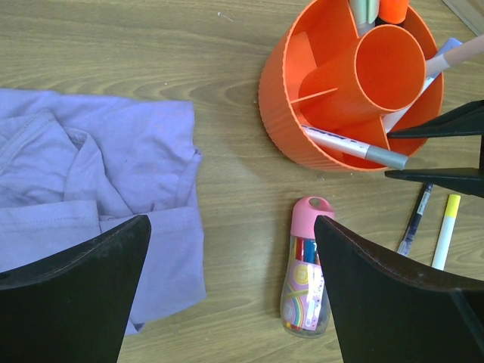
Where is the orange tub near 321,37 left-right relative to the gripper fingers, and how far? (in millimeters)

Right by 80 mm

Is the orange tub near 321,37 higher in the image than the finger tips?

Yes

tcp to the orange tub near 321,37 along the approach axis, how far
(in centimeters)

20.3 cm

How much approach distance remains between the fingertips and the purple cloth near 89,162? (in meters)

0.086 m

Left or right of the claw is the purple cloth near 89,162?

Left

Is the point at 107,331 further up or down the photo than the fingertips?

Down

